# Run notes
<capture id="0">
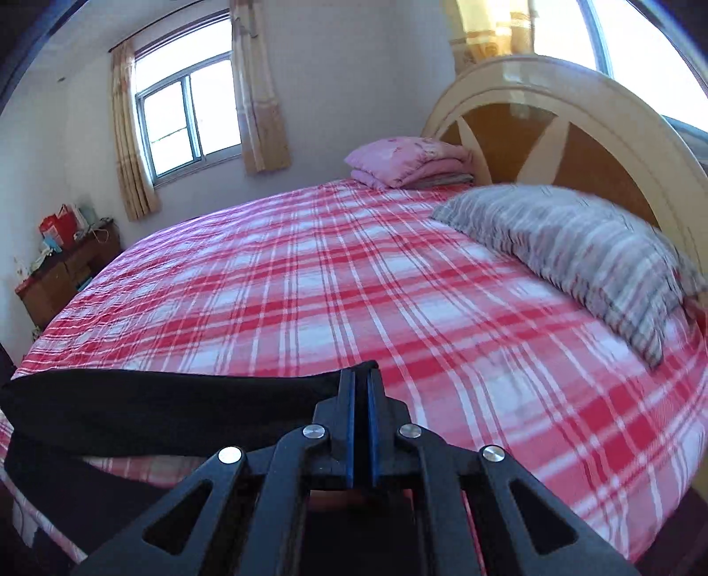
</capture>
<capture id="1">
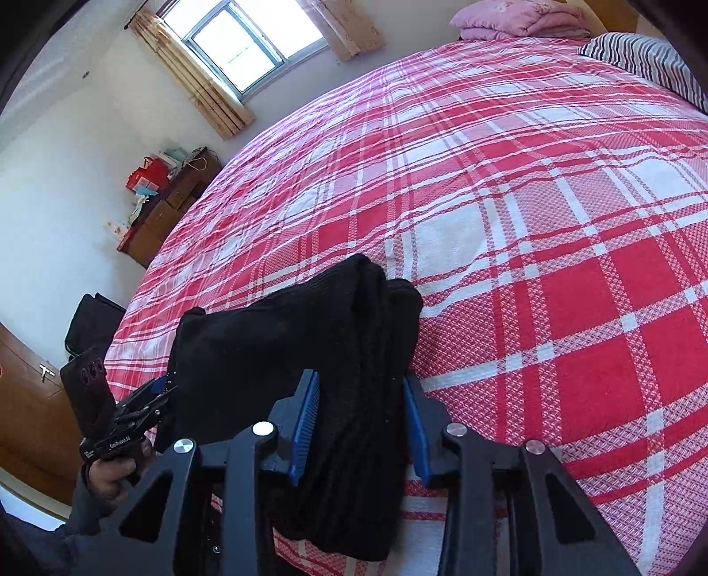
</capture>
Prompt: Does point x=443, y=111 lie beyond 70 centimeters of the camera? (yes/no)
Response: no

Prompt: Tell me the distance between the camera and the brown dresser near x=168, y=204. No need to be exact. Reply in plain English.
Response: The brown dresser near x=168, y=204 is at a depth of 170 centimeters.

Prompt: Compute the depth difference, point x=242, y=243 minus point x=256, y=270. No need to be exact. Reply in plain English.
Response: Measured from the camera, point x=242, y=243 sits behind point x=256, y=270 by 9 centimeters.

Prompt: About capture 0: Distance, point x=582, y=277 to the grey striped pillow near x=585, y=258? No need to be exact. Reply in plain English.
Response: The distance of point x=582, y=277 from the grey striped pillow near x=585, y=258 is about 3 centimeters.

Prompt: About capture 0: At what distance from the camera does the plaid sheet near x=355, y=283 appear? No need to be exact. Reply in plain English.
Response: Looking through the camera, the plaid sheet near x=355, y=283 is about 45 centimeters away.

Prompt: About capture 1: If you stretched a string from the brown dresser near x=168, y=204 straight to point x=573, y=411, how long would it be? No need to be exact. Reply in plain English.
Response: The real-world distance between the brown dresser near x=168, y=204 and point x=573, y=411 is approximately 243 centimeters.

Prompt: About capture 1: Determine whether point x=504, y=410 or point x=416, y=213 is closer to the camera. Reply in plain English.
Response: From the camera's viewpoint, the closer of point x=504, y=410 and point x=416, y=213 is point x=504, y=410.

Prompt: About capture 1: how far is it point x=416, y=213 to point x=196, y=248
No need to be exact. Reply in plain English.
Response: Between point x=416, y=213 and point x=196, y=248, the distance is 51 centimeters.

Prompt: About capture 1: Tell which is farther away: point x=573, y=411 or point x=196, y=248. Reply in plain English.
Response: As for point x=573, y=411 and point x=196, y=248, the farther away is point x=196, y=248.

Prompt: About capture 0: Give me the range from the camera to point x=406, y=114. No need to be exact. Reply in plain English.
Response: Point x=406, y=114 has a depth from the camera of 185 centimeters.

